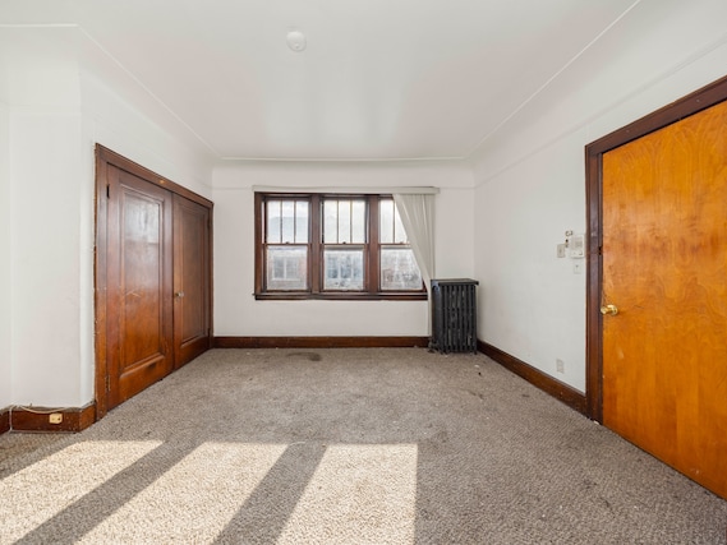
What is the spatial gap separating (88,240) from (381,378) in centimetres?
277

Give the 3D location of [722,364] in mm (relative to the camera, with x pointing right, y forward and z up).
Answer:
(1775, 1604, -456)

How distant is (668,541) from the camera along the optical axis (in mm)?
1338

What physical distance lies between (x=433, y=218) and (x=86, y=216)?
149 inches

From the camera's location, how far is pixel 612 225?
7.38 feet

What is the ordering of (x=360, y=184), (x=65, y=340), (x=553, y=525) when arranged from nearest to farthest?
(x=553, y=525), (x=65, y=340), (x=360, y=184)

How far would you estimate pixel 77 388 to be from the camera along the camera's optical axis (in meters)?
2.24

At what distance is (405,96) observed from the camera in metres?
2.61

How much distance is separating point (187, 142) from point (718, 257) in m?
4.40

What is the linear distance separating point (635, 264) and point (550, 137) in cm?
141

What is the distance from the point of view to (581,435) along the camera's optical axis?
7.12 ft

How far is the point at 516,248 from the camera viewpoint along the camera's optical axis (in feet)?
11.4

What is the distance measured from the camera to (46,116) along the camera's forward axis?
2209mm

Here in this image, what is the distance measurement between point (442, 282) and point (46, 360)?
386 centimetres

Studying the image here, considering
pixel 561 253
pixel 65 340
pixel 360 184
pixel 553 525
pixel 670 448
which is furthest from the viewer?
pixel 360 184

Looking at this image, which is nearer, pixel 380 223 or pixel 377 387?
pixel 377 387

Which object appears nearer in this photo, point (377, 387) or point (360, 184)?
point (377, 387)

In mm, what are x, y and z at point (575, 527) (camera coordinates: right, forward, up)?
(925, 1403, -1116)

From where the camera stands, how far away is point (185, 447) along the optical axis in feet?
6.58

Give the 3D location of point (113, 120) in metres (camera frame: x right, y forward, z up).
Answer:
(-2.02, 2.52, 1.22)

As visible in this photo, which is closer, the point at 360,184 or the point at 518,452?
the point at 518,452

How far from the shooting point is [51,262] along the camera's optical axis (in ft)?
7.31

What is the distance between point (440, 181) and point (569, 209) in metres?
2.08
